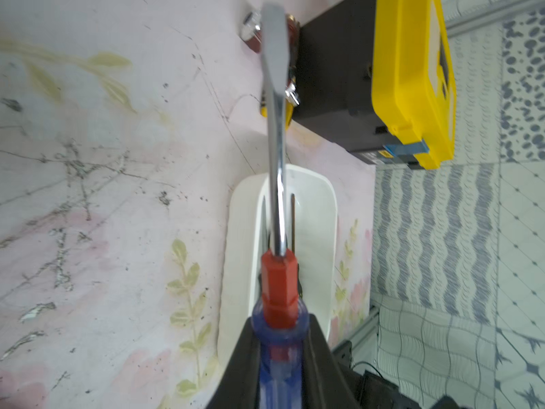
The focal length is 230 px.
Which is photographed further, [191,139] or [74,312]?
[191,139]

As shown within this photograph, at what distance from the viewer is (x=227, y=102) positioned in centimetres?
27.2

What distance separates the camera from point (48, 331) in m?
0.170

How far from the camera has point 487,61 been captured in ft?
1.803

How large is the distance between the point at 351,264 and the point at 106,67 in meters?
0.540

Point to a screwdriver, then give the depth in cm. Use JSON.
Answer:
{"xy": [277, 177], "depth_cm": 6.7}

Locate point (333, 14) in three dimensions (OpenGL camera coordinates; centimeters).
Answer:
(8.3, 24.2, -30.3)

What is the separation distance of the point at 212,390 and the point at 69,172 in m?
0.258

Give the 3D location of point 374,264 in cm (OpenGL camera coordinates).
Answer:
(32.5, -17.9, -72.2)

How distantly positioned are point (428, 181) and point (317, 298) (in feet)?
1.644

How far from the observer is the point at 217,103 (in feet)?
0.860

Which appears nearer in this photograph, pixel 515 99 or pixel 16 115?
pixel 16 115

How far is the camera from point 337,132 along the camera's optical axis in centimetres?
38.3

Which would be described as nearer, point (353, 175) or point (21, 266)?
point (21, 266)

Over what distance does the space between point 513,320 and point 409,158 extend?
1.407 feet

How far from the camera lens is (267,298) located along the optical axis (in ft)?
0.243

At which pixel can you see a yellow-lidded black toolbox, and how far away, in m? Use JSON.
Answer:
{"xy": [410, 70], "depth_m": 0.237}

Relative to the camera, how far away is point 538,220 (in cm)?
48.0

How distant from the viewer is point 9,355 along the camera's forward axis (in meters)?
0.157
